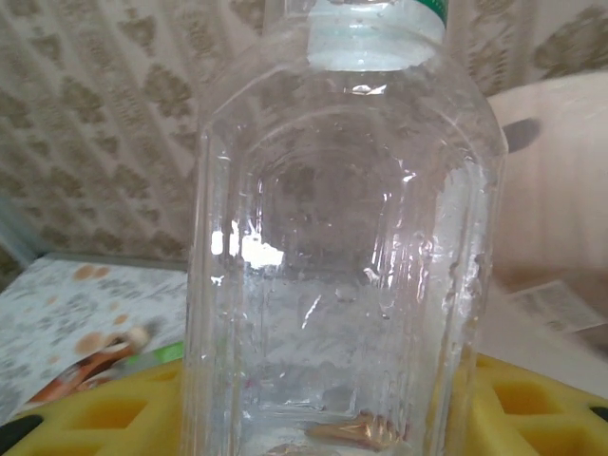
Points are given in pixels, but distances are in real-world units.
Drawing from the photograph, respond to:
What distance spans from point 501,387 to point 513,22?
13.45 inches

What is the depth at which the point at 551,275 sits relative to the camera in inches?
14.41

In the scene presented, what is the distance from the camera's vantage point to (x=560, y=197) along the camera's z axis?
0.324 meters

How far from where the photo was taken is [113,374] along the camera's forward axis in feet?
1.548

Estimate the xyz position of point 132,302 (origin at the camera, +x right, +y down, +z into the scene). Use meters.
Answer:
(-0.288, 0.124, 0.610)

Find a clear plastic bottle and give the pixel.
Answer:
[342,247]

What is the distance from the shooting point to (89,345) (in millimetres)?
558

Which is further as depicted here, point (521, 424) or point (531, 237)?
point (531, 237)

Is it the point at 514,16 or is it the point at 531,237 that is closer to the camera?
the point at 514,16

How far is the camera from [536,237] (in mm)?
342

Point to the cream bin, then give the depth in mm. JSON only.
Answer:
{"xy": [555, 180], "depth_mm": 317}

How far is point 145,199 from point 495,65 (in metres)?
0.518

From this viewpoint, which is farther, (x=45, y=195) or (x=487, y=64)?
(x=45, y=195)

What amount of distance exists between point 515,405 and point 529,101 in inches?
11.09

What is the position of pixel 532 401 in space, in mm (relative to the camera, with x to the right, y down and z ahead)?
(41, 31, 66)

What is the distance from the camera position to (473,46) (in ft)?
1.077

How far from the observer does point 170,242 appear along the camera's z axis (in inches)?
26.11

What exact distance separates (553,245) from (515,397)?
0.340m

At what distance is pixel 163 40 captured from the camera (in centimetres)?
40.4
